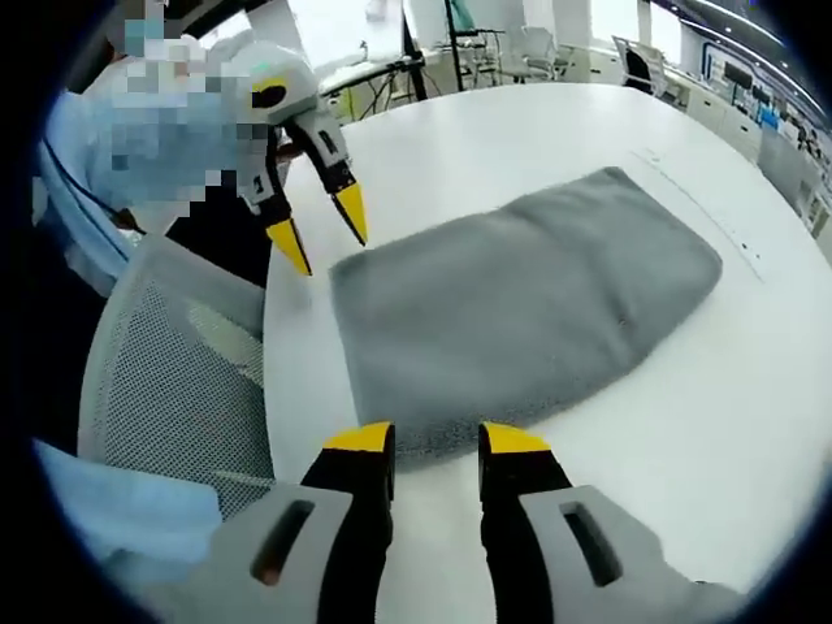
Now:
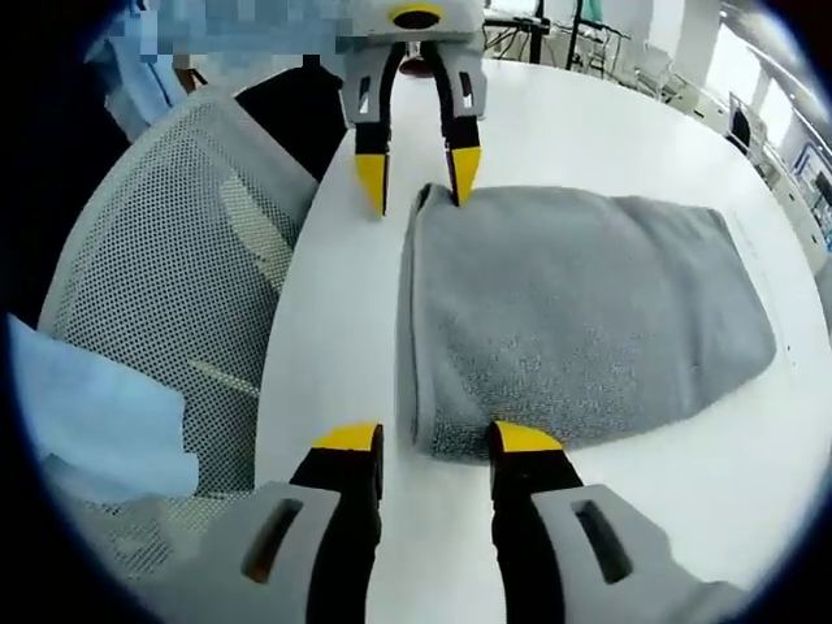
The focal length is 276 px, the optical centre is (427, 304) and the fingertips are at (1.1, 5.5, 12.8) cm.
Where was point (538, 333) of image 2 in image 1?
[460, 355]
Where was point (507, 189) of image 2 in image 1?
[408, 239]
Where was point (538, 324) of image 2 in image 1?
[458, 347]
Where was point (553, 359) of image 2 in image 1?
[478, 370]
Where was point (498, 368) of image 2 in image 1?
[431, 394]
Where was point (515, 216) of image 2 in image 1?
[416, 263]
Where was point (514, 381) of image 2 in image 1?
[447, 399]
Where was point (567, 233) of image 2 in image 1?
[463, 260]
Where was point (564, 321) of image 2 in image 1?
[480, 336]
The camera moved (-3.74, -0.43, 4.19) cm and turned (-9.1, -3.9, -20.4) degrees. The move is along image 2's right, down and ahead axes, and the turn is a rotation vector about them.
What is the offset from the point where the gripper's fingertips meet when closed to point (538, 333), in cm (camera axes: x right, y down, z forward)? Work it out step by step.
In image 1: (460, 355)
Lens distortion: too large to triangulate
Depth by eye ≈ 14.4 cm
Right of the camera ≈ 6.2 cm
Down from the camera ≈ 1.6 cm
From the fingertips = (right, down, depth) - fingertips = (6.2, 1.6, 14.4) - (1.1, 5.5, 12.8) = (5.1, -3.9, 1.6) cm
Between the fingers? no
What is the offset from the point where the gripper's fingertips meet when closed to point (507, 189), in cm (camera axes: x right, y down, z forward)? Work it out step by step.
In image 1: (408, 239)
Lens distortion: too large to triangulate
Depth by eye ≈ 20.1 cm
Right of the camera ≈ 6.4 cm
Down from the camera ≈ -9.3 cm
From the fingertips = (right, down, depth) - fingertips = (6.4, -9.3, 20.1) - (1.1, 5.5, 12.8) = (5.3, -14.8, 7.3) cm
Between the fingers? no
